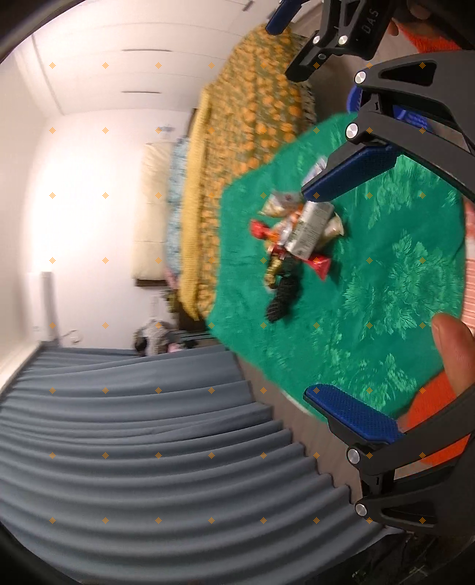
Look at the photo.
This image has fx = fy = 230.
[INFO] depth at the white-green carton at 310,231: 0.4 metres
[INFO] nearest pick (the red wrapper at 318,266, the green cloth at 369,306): The green cloth
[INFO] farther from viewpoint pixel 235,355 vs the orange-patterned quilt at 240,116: Pixel 235,355
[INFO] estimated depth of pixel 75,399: 1.3 metres
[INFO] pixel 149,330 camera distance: 2.4 metres
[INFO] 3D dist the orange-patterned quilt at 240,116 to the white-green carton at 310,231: 0.8 metres
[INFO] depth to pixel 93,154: 1.9 metres
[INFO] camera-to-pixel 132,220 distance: 2.3 metres
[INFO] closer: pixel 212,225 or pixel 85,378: Pixel 212,225
